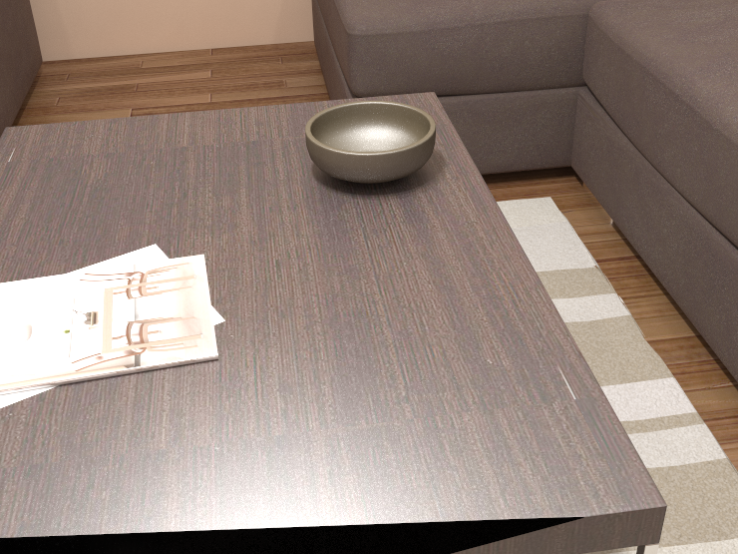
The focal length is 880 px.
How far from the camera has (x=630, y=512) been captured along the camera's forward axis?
2.91 feet

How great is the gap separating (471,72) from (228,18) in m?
1.65

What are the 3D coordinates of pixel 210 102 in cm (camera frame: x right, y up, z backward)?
(-59, 65, -324)

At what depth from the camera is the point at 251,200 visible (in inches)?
56.6

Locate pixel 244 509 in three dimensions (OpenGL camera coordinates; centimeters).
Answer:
(-12, -23, -90)

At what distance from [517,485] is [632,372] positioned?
3.53 ft

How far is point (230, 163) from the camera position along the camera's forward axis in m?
1.55

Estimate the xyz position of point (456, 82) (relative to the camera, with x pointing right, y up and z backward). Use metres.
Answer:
(0.24, 0.53, -2.41)

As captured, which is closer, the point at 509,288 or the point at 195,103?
the point at 509,288

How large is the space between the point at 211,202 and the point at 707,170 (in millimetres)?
1011

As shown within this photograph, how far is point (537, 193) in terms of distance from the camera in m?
2.59

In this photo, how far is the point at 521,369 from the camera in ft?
3.50

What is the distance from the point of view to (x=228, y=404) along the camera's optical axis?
3.37 ft

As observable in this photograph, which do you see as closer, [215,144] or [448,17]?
[215,144]

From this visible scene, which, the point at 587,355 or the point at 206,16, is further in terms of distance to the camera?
the point at 206,16

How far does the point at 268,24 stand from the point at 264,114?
214cm

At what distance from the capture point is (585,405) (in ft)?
3.32

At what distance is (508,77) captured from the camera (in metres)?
2.42

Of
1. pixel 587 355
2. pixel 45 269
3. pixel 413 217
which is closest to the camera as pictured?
pixel 45 269

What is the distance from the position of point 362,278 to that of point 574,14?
143cm

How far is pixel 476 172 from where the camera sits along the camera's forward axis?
1.50m

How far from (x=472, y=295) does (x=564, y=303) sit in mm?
985

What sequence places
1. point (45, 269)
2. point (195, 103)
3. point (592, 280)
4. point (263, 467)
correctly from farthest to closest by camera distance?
point (195, 103) > point (592, 280) > point (45, 269) > point (263, 467)
